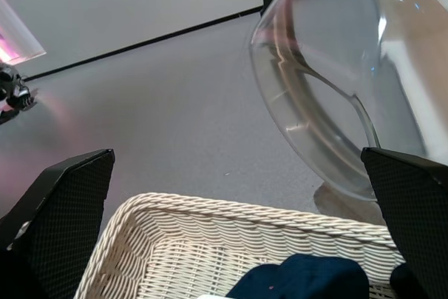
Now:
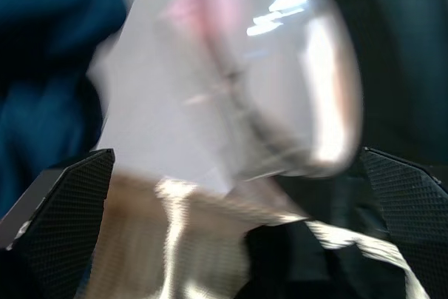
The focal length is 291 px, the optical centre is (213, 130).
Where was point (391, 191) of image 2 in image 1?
on the gripper
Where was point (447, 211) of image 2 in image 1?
on the gripper
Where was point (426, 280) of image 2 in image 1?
on the gripper
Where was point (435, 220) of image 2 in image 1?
on the gripper
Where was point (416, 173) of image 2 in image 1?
on the gripper
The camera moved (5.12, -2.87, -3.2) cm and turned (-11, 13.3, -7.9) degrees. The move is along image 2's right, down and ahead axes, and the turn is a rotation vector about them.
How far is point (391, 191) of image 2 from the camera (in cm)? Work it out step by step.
Match in image 1: it moves with the camera, so can't triangulate
Depth by eye ≈ 8.4 cm
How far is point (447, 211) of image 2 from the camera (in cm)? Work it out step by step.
Match in image 1: it moves with the camera, so can't triangulate
Depth by eye ≈ 6.5 cm
